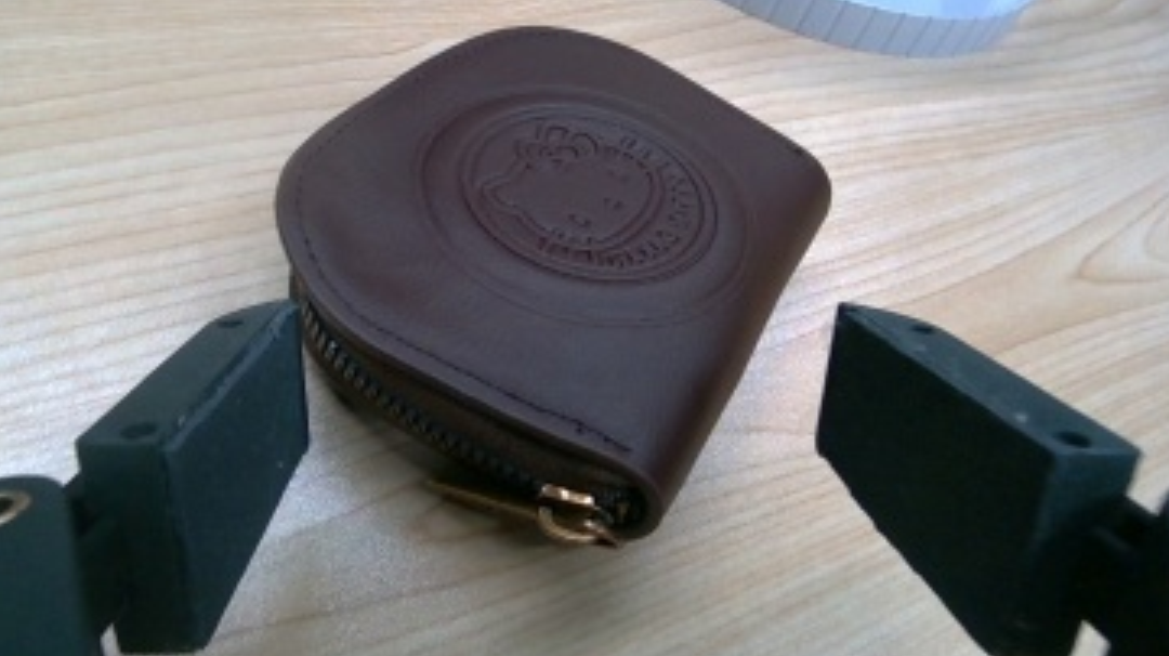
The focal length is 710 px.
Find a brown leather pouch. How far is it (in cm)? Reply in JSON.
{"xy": [550, 219], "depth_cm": 12.6}
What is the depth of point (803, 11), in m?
0.236
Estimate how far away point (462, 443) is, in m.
0.109
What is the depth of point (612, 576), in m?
0.120
